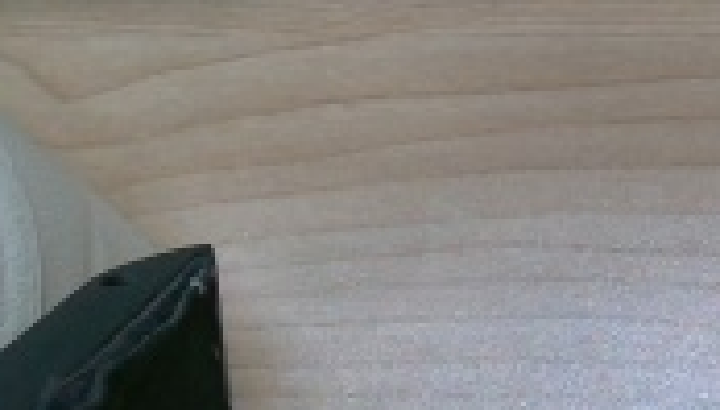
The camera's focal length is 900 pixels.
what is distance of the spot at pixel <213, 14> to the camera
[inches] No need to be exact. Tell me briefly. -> Measured from the camera, the spot at pixel <213, 14> is 7 inches away.
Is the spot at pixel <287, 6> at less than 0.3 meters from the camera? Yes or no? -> yes
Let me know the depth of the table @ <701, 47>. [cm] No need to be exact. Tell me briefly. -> The distance from the camera to the table @ <701, 47> is 14 centimeters.
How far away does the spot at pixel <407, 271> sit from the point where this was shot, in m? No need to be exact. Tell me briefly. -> Looking through the camera, the spot at pixel <407, 271> is about 0.14 meters away.
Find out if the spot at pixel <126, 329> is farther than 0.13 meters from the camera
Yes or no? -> no
